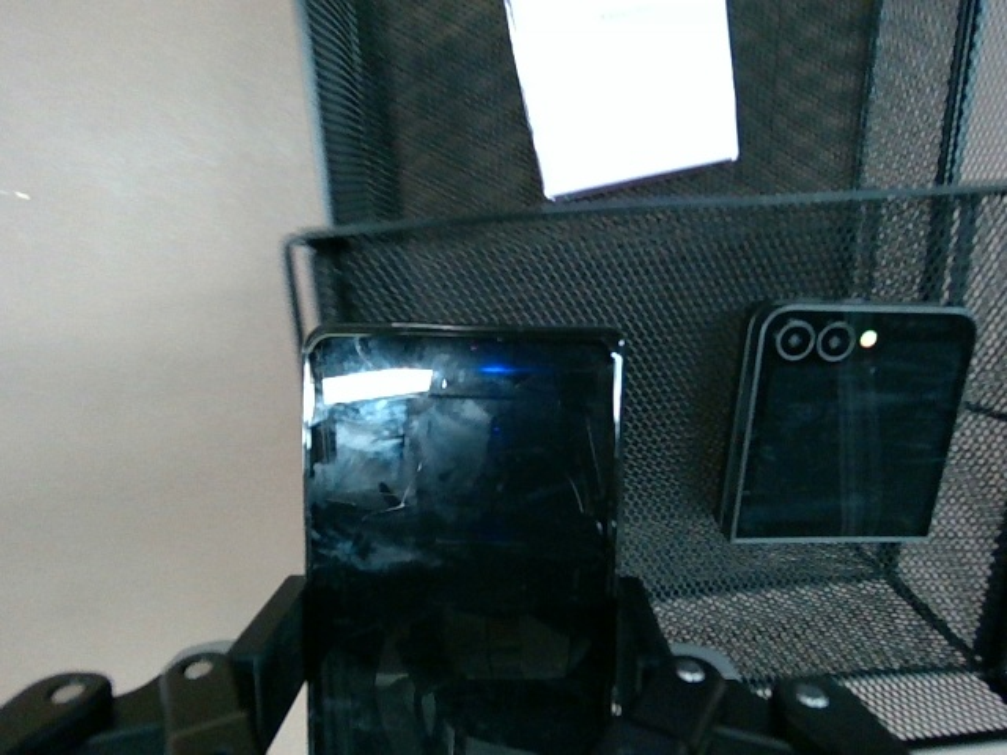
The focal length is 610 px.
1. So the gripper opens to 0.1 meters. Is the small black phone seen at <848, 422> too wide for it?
No
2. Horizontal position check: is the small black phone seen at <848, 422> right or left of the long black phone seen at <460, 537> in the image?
Right
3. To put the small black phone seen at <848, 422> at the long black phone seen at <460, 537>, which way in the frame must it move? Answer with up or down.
Down
